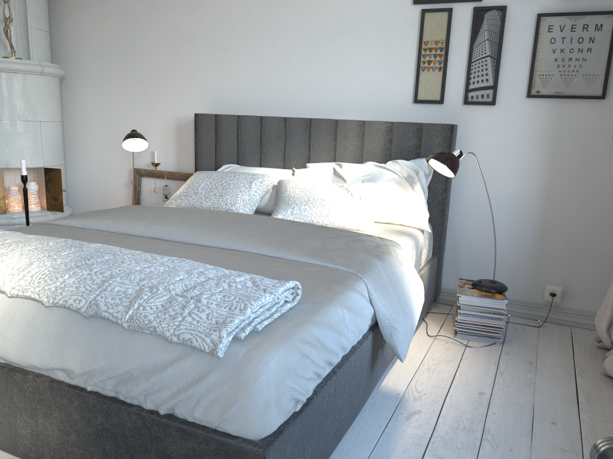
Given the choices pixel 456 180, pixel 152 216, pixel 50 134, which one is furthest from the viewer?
pixel 50 134

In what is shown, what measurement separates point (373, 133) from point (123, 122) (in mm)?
1989

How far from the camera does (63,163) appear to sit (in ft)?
13.1

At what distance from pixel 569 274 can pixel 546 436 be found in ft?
4.23

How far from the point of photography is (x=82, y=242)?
1783 mm

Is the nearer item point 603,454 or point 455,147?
point 603,454

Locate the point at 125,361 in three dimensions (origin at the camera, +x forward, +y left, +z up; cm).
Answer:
(129, 44, -30)

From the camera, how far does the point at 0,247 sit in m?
1.69

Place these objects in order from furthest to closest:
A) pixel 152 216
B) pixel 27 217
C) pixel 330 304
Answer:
pixel 27 217
pixel 152 216
pixel 330 304

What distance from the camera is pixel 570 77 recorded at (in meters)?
2.70

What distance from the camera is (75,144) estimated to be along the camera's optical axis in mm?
4184

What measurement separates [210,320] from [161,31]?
3.00 metres

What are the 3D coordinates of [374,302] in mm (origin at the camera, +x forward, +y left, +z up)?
(1828, -234, -217)

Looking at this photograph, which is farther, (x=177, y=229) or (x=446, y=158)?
(x=446, y=158)

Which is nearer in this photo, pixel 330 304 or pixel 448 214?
pixel 330 304

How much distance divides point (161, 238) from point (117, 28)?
2368mm

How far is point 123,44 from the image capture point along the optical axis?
12.5 ft

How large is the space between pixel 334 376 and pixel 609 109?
6.88 ft

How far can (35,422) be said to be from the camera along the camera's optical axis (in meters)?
1.50

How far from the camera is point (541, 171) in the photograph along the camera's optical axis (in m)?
2.85

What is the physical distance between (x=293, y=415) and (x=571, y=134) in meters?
2.23

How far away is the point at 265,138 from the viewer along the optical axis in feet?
10.8

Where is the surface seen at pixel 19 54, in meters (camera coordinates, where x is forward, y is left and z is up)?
(3.64, 1.97, 1.27)
